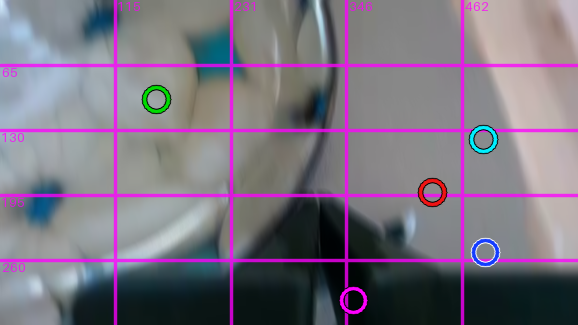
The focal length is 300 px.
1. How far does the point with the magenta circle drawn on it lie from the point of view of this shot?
approximately 6.7 cm
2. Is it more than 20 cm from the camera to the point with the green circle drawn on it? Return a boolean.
false
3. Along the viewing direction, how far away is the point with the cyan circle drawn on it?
approximately 13.1 cm
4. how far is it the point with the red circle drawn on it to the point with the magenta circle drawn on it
approximately 7.5 cm
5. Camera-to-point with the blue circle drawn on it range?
approximately 11.8 cm
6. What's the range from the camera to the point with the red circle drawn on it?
approximately 12.4 cm
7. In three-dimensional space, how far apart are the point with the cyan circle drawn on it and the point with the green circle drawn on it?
approximately 14.3 cm
